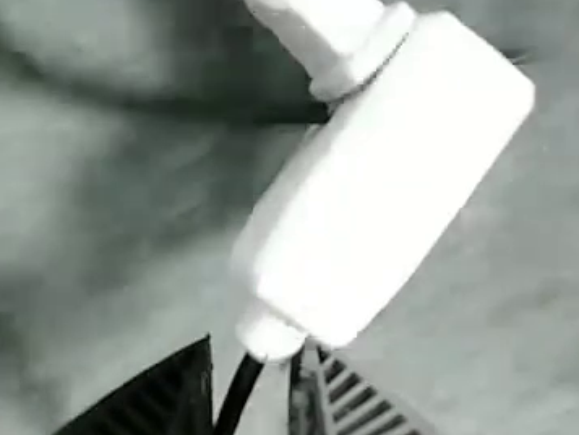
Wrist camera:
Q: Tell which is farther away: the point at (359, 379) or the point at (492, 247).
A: the point at (492, 247)
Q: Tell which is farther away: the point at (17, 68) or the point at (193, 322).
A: the point at (193, 322)
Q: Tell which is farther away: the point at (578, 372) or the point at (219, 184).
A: the point at (578, 372)
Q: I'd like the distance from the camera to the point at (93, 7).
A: around 0.130 m
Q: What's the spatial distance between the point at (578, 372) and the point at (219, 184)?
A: around 0.099 m
